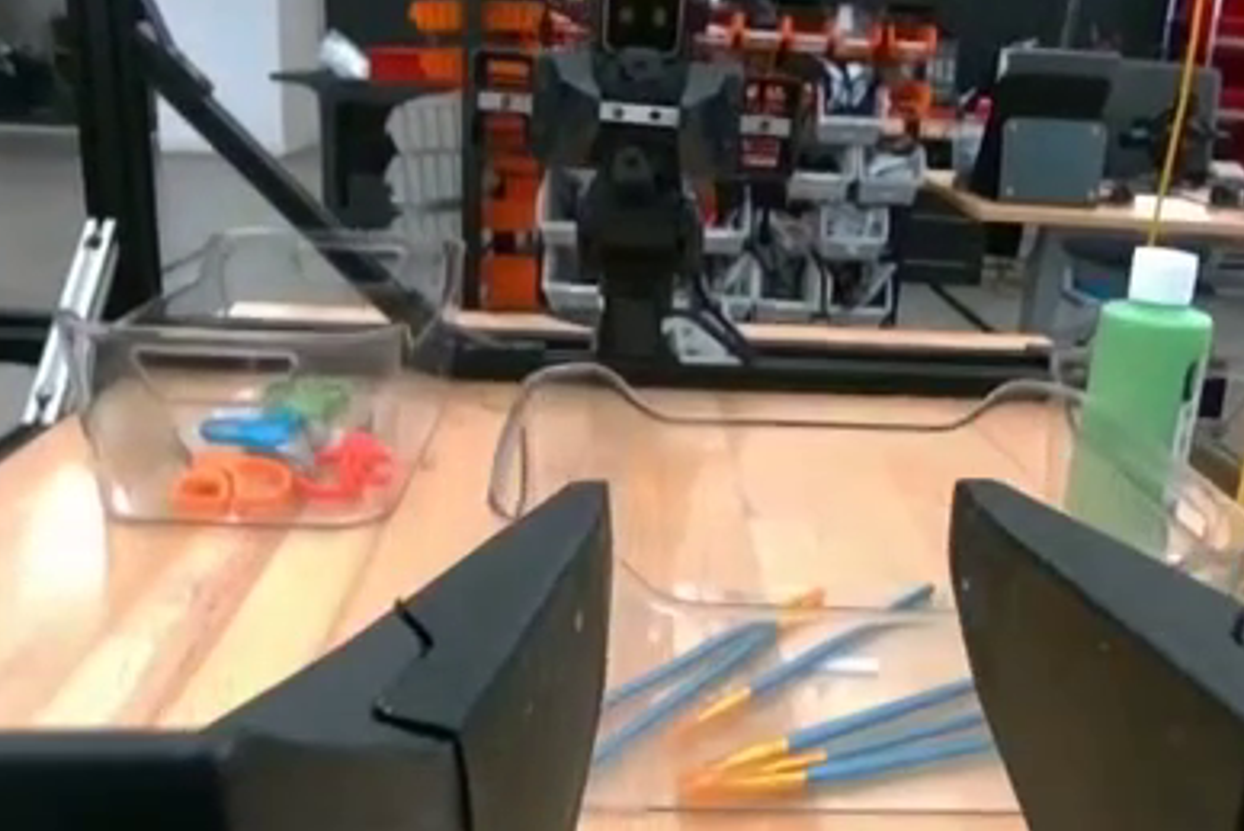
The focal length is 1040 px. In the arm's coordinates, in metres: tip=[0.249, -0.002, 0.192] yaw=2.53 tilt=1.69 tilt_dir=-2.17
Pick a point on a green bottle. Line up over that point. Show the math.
Green bottle: pixel (1155, 338)
Going straight down, the gripper lands: below the image
Error right in the image ≈ 0.206 m
Error up in the image ≈ 0.349 m
Image right, in the arm's axes = (cos(yaw), sin(yaw)) = (cos(2.53), sin(2.53)) = (-0.819, 0.574)
Image up, in the arm's axes = (-sin(yaw), cos(yaw)) = (-0.574, -0.819)
Move = error right * image right + error up * image up = 0.206 * (-0.819, 0.574) + 0.349 * (-0.574, -0.819) = (-0.369, -0.168) m
Target = tip + move = (0.249, -0.002) + (-0.369, -0.168) = (-0.120, -0.170) m
Distance to move = sqrt((-0.369)^2 + (-0.168)^2) = 0.405 m
Lined up before moving (within 0.02 m)? 0.405 >= 0.02, so no
